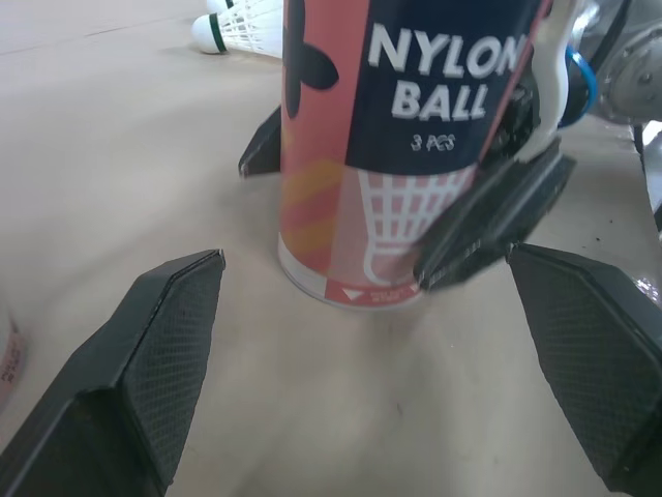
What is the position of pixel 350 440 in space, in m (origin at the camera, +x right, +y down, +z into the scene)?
(0.005, 0.049, 0.104)

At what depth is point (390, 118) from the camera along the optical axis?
3.61 inches

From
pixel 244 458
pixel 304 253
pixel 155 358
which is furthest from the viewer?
pixel 304 253

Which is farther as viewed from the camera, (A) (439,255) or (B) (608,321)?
(A) (439,255)

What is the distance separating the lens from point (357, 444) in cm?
10.3

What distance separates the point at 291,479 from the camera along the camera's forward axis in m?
0.095

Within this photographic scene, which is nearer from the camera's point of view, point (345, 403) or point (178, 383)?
point (178, 383)

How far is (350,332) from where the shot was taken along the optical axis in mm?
131

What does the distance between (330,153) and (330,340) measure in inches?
2.28

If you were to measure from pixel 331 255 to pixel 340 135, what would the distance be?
0.041m

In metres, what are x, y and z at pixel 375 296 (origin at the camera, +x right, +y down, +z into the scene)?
(0.015, 0.016, 0.136)

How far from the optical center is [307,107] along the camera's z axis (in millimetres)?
99

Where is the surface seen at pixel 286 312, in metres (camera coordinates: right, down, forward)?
(-0.015, 0.021, 0.134)

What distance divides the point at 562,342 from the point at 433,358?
2.07 inches

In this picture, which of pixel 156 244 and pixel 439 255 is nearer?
pixel 439 255

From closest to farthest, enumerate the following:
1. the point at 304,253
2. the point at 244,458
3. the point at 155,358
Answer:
the point at 155,358 → the point at 244,458 → the point at 304,253

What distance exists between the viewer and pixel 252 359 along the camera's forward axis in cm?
11.9

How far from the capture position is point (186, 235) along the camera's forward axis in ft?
0.527

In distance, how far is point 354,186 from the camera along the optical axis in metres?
0.106

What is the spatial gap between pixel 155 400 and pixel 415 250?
82mm

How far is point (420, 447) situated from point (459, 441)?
0.44 inches

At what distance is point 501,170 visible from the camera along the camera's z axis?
4.88 inches

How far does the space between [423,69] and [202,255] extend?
62mm
